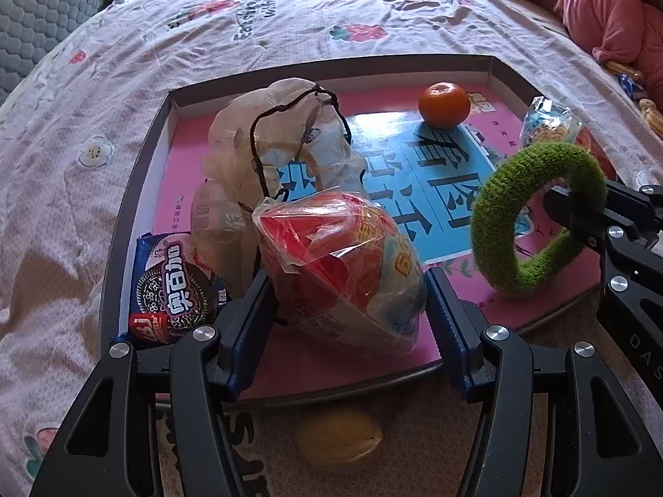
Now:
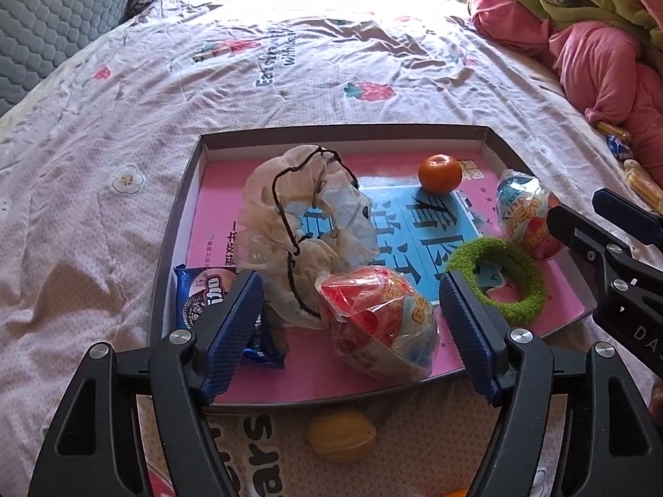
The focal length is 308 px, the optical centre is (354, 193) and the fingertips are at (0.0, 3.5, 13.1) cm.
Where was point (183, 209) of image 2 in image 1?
[147, 173]
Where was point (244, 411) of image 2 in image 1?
[226, 408]
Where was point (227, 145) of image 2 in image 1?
[199, 99]
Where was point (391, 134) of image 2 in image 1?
[384, 68]
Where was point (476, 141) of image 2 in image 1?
[482, 72]
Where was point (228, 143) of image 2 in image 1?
[199, 96]
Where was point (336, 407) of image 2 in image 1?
[331, 405]
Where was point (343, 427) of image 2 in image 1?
[340, 433]
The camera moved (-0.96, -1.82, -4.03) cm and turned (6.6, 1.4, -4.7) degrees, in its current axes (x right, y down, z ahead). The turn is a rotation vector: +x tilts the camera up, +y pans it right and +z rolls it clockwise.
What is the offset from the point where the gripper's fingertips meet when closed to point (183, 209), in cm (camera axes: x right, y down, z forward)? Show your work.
In image 1: (147, 173)
Lens distortion: too large to triangulate
Depth by eye ≈ 20.5 cm
Right of the camera ≈ -12.8 cm
Down from the camera ≈ 1.2 cm
From the fingertips = (right, down, depth) − fingertips = (-12.8, 1.2, 20.5) − (0.0, 3.5, 13.1) = (-12.8, -2.3, 7.4) cm
If I closed now, would that point be between the fingertips? no
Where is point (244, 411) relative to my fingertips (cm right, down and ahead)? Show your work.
In image 1: (226, 408)
Lens distortion: too large to triangulate
Depth by eye ≈ 11.7 cm
Right of the camera ≈ -5.4 cm
Down from the camera ≈ 10.7 cm
From the fingertips = (right, down, depth) − fingertips = (-5.4, 10.7, 11.7) − (0.0, 3.5, 13.1) = (-5.4, 7.2, -1.4) cm
If I closed now, would that point be between the fingertips? no
